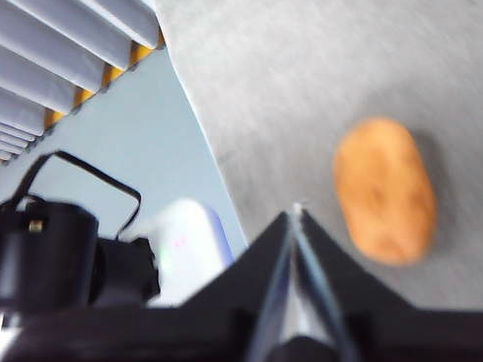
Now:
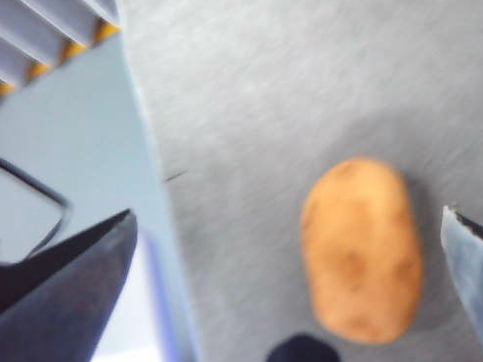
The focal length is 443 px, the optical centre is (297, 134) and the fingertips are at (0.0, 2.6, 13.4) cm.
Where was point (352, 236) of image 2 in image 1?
[373, 176]
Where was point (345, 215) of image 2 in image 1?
[366, 161]
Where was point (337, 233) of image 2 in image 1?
[361, 175]
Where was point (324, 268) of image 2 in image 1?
[354, 206]
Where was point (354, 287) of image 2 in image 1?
[379, 216]
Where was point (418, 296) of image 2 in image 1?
[432, 219]
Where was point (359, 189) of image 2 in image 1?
[375, 141]
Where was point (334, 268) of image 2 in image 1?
[362, 205]
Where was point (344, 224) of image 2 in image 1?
[365, 168]
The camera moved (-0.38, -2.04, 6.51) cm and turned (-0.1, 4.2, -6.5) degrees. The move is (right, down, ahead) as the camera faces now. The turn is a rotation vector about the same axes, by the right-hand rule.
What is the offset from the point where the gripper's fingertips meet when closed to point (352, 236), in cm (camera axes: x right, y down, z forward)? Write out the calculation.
Same point in image 1: (373, 176)
Lens distortion: small
With the camera's turn undone = (373, 176) rotated by (0.1, -4.2, 6.5) degrees = (335, 181)
Disparity in y = 181 - 236 = -55 px
Pixels from centre = 181 - 134 = 47 px
Depth = (focal length × move down - pixels from centre × move ahead) / disparity = (443 × (-2.04) - 47 × 6.51) / (-55) = (-903.72 - 305.97) / (-55) = -1209.69 / (-55) = 22.0 cm
Right of the camera = (x - centre x) × depth / focal length = (352 - 297) × 22.0 / 443 = 2.7 cm
Down from the camera = (y - centre y) × depth / focal length = (236 - 134) × 22.0 / 443 = 5.1 cm
Offset = (right, down, depth) - fingertips = (2.7, 5.1, 22.0) - (0.0, 2.6, 13.4) = (2.7, 2.5, 8.6) cm
Between the fingers? no
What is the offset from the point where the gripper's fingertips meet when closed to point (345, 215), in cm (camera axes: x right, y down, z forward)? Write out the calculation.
Same point in image 1: (366, 161)
Lens distortion: small
With the camera's turn undone = (366, 161) rotated by (0.1, -4.2, 6.5) degrees = (330, 166)
Disparity in y = 166 - 215 = -49 px
Pixels from centre = 166 - 134 = 32 px
Depth = (focal length × move down - pixels from centre × move ahead) / disparity = (443 × (-2.04) - 32 × 6.51) / (-49) = (-903.72 - 208.32) / (-49) = -1112.04 / (-49) = 22.7 cm
Right of the camera = (x - centre x) × depth / focal length = (345 - 297) × 22.7 / 443 = 2.5 cm
Down from the camera = (y - centre y) × depth / focal length = (215 - 134) × 22.7 / 443 = 4.2 cm
Offset = (right, down, depth) - fingertips = (2.5, 4.2, 22.7) - (0.0, 2.6, 13.4) = (2.5, 1.6, 9.3) cm
Between the fingers? no
